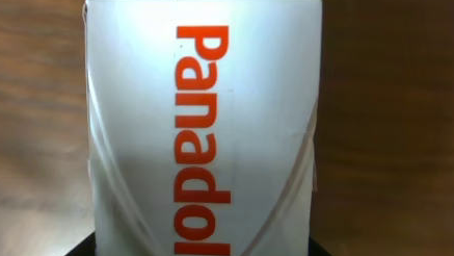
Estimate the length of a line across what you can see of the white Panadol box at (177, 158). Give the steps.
Actual size ~ 4.9 cm
Edge pixels: (90, 158), (313, 158)
Size in the image = 313 - 90 = 223 px
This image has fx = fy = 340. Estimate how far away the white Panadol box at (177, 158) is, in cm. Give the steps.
Depth = focal length * actual size / size in the image = 340 * 4.9 / 223 = 7.5 cm
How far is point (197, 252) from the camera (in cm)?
7.5
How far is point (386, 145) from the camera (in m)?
0.11
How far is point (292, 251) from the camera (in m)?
0.07
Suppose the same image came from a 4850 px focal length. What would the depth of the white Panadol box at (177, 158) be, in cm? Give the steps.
Depth = focal length * actual size / size in the image = 4850 * 4.9 / 223 = 106.6 cm
